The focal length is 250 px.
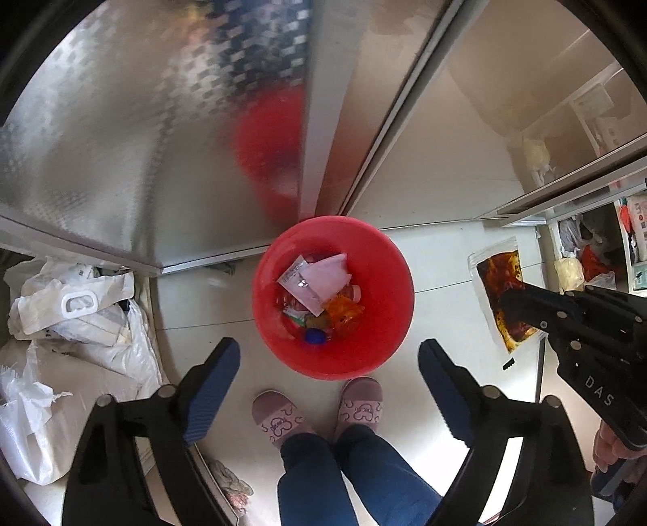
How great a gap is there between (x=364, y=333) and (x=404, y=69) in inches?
12.98

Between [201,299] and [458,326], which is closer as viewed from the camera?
[201,299]

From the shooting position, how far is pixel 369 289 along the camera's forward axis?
36.6 centimetres

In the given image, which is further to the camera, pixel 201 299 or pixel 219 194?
pixel 201 299

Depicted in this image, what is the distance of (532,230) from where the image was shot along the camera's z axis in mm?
641

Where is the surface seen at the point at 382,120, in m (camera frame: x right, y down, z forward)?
(0.042, -0.114, 0.158)

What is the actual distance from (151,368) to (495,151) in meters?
0.635

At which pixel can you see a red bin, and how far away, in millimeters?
[388, 324], 303 millimeters

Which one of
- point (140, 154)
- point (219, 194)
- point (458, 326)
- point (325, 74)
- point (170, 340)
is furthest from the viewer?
point (458, 326)

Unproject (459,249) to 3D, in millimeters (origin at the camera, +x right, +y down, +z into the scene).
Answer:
(346, -58, 578)

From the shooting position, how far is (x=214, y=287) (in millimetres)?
485

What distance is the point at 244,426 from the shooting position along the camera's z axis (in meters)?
0.455

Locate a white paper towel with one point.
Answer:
[328,275]

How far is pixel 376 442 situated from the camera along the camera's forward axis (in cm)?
37.4

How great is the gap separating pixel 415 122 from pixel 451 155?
0.091m

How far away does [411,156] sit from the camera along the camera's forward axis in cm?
22.2

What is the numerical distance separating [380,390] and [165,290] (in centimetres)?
52.7

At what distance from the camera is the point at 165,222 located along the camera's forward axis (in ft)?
0.799

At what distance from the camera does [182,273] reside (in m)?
0.475
